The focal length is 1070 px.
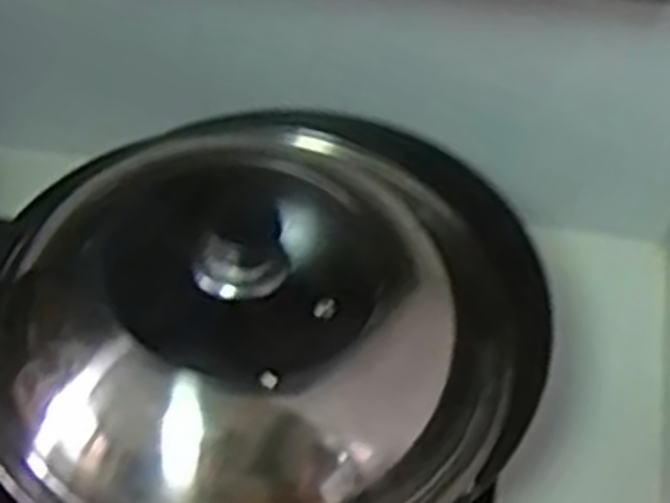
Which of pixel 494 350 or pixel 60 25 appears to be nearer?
pixel 494 350

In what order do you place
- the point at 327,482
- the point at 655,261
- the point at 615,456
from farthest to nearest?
the point at 655,261 > the point at 615,456 > the point at 327,482

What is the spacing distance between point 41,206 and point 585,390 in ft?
1.322

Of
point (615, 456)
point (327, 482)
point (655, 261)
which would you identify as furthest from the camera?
point (655, 261)

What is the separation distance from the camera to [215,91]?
3.189 ft

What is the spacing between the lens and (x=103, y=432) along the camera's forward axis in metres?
0.629

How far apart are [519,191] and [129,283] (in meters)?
0.444

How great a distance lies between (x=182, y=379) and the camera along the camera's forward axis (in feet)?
2.035

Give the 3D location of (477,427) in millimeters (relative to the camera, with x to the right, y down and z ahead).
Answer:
(81, 101, 617)

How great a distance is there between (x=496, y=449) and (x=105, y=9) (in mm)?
543

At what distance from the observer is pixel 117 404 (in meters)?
0.627

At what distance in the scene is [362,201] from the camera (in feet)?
2.050

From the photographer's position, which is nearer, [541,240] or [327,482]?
[327,482]

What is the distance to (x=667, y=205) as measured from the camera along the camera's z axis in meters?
0.857

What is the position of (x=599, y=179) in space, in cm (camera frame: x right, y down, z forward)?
(21.7, -5.9, 89.8)

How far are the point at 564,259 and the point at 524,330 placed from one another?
261 mm

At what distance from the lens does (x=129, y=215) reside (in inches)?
25.09

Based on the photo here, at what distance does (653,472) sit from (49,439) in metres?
0.402

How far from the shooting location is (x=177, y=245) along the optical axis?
63.0 cm

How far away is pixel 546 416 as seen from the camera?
2.508 feet

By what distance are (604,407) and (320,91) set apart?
0.368 metres

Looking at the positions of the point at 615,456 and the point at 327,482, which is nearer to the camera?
the point at 327,482

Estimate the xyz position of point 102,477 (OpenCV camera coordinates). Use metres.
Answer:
(-0.140, 0.136, 0.635)
